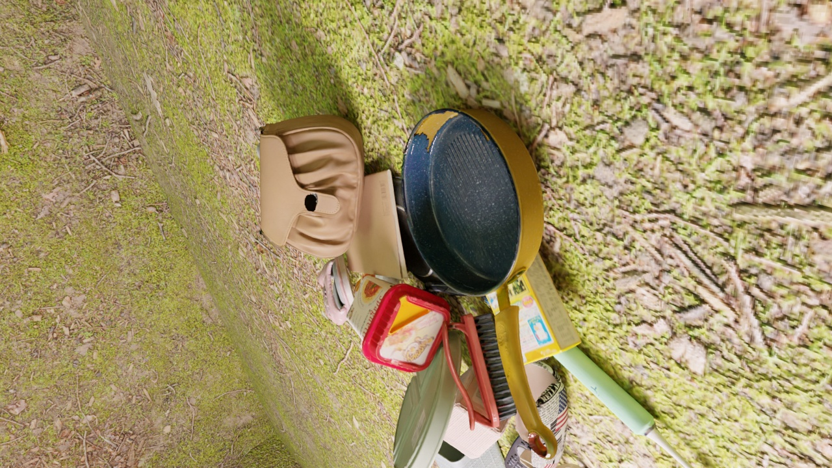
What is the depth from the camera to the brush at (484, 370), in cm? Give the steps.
Opposite edges: (467, 314), (495, 427)
True span across the line of sight ≈ 14.8 cm
Apparent span = √((495 - 467)² + (427 - 314)²) = 116 px
Focal length ≈ 600 px
Distance from the camera = focal length × true span / apparent span = 600 × 14.8 / 116 = 76.6 cm
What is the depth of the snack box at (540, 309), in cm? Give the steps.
Opposite edges: (536, 256), (578, 345)
True span across the line of sight ≈ 10.7 cm
Apparent span = √((578 - 536)² + (345 - 256)²) = 98 px
Distance from the camera = focal length × true span / apparent span = 600 × 10.7 / 98 = 65.5 cm
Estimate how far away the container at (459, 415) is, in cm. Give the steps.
Opposite edges: (472, 369), (451, 445)
True span across the line of sight ≈ 11.1 cm
Apparent span = √((472 - 451)² + (445 - 369)²) = 79 px
Distance from the camera = focal length × true span / apparent span = 600 × 11.1 / 79 = 84.3 cm
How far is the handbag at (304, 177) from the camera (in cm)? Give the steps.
Opposite edges: (313, 115), (312, 256)
True span across the line of sight ≈ 19.8 cm
Apparent span = √((313 - 312)² + (256 - 115)²) = 141 px
Distance from the camera = focal length × true span / apparent span = 600 × 19.8 / 141 = 84.3 cm
